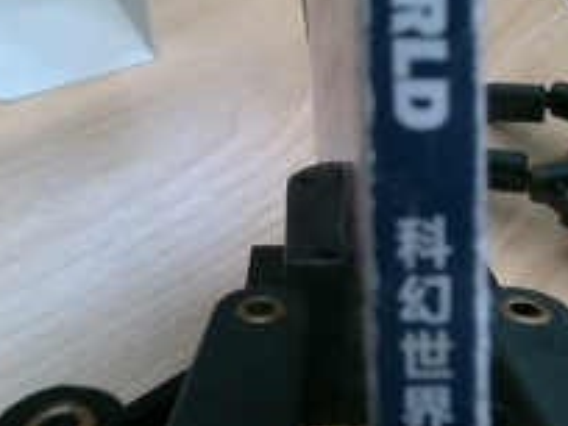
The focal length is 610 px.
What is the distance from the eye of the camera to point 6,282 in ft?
0.791

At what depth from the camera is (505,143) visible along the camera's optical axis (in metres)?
0.367

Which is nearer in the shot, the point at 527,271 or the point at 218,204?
the point at 218,204

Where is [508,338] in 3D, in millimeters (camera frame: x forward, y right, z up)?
(71, 26, -15)

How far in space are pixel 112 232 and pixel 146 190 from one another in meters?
0.026

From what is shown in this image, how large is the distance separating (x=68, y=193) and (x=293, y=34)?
0.168m

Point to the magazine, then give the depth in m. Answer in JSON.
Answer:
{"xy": [419, 123], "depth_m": 0.041}

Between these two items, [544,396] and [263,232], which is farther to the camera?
[263,232]

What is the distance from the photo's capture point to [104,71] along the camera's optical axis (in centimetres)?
30.4

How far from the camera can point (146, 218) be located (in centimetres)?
27.2

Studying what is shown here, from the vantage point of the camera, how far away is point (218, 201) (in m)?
0.287

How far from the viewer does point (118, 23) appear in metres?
0.321

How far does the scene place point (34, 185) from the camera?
0.264 m

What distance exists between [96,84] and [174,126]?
0.044 metres

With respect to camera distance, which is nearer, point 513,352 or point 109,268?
point 513,352

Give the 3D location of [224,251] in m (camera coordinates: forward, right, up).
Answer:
(0.275, -0.027, -0.017)

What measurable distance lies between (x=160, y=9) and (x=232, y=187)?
0.120m

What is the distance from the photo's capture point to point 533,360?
6.7 cm
